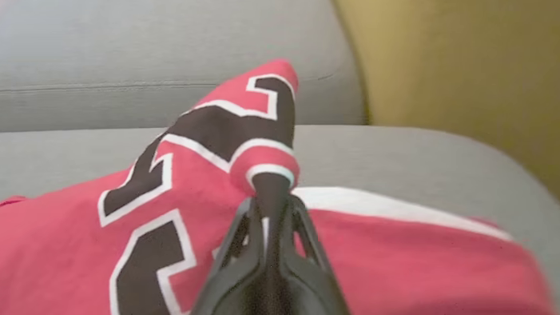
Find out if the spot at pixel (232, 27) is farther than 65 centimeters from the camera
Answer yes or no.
No
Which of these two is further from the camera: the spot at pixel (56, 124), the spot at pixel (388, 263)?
That would be the spot at pixel (56, 124).
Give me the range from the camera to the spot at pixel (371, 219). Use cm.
Maybe 19.3 centimeters.
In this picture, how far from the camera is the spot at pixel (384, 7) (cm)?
46.1 centimeters, roughly.
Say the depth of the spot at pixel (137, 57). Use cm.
Approximately 46.8 centimeters.
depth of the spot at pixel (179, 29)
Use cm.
About 50.4 centimeters from the camera.
